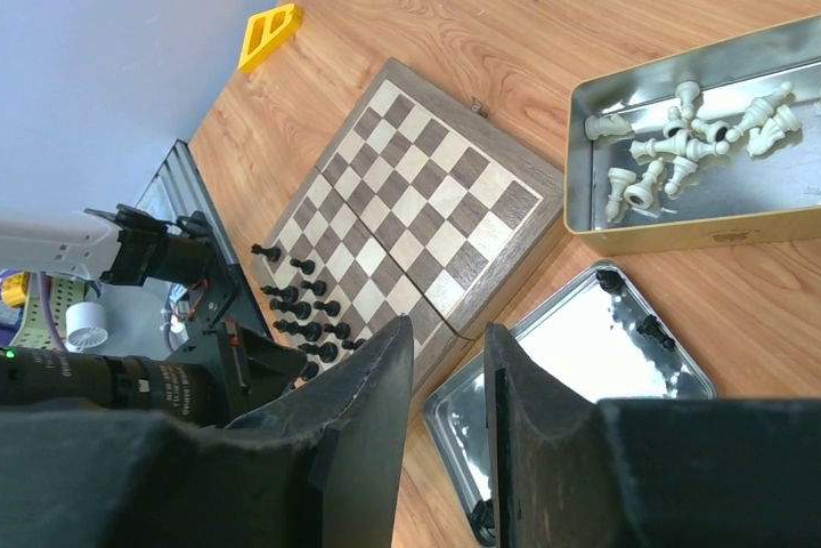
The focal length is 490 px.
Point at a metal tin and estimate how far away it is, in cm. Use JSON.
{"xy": [807, 176], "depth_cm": 28.9}
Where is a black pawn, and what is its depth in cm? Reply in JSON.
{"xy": [270, 251], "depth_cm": 53.6}
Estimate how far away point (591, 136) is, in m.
0.36
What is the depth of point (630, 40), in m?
0.39
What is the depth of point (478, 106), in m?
0.45
